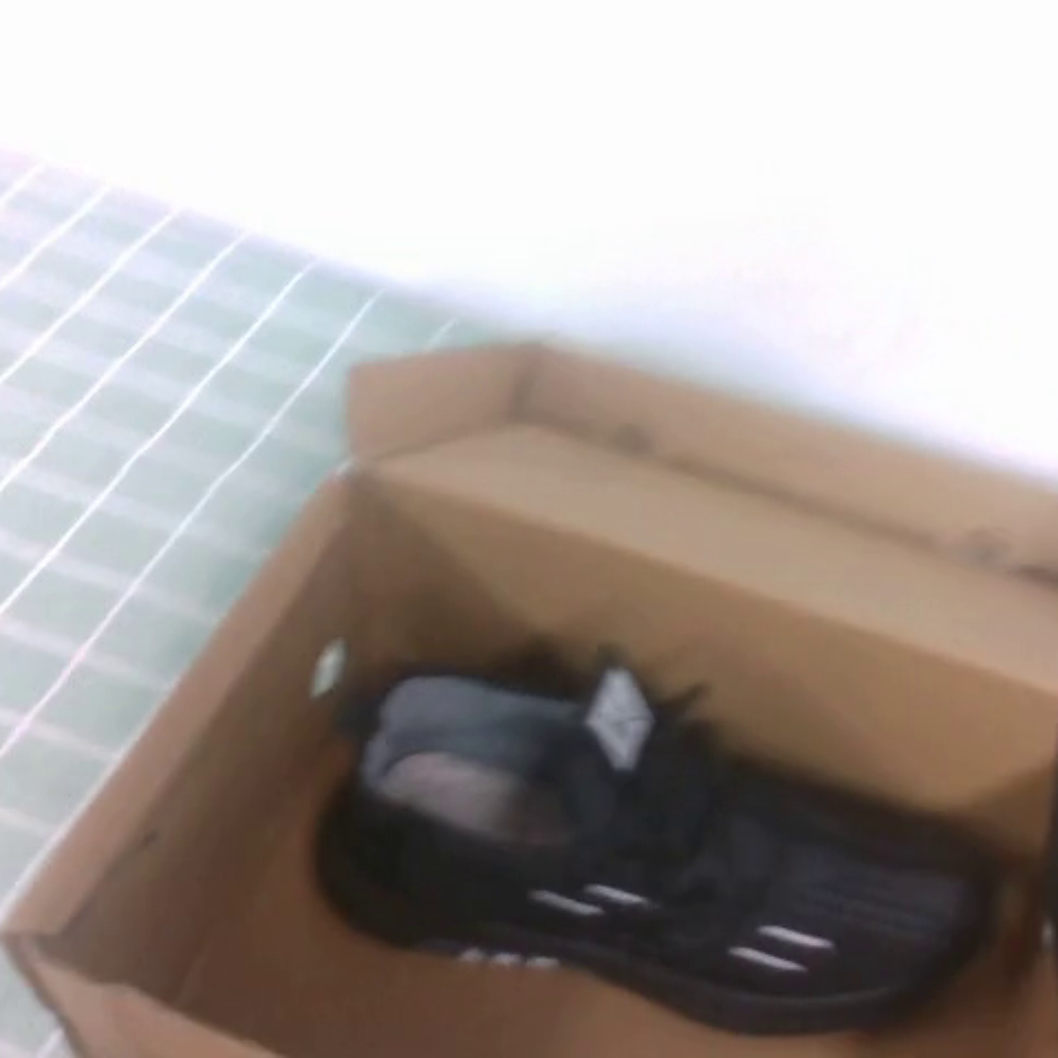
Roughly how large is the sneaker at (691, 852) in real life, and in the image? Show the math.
True size ≈ 29.0 cm
Endpoints: (358, 768), (988, 927)
Size in pixels = √((988 − 358)² + (927 − 768)²) = 650 px
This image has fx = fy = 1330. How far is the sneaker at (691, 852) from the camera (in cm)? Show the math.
Depth = focal length × true size ÷ size in pixels = 1330 × 29.0 ÷ 650 = 59.3 cm
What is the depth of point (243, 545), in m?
0.781
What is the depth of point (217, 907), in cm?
58.1
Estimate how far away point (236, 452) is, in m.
0.772
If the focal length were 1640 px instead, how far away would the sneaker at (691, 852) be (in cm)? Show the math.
Depth = focal length × true size ÷ size in pixels = 1640 × 29.0 ÷ 650 = 73.2 cm
